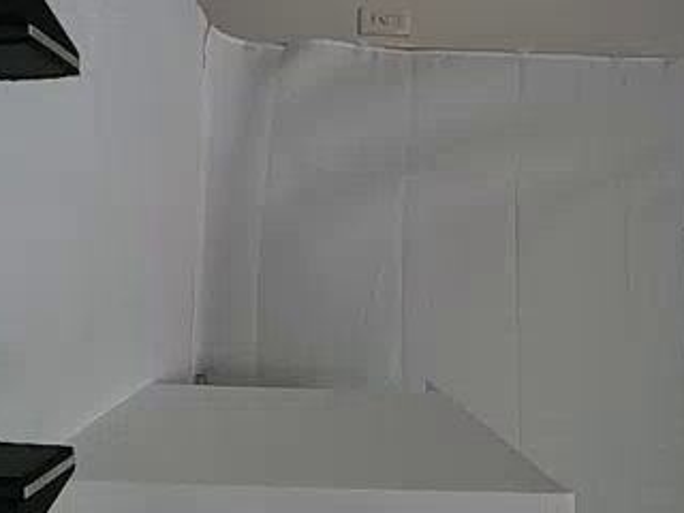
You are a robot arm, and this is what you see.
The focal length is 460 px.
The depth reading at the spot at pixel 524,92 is 97.1 cm.
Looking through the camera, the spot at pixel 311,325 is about 89.9 cm away.
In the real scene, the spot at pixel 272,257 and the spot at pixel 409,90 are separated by 43.8 cm, point to point.
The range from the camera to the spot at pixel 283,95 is 92.7 cm.
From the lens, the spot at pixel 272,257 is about 90.1 cm away.
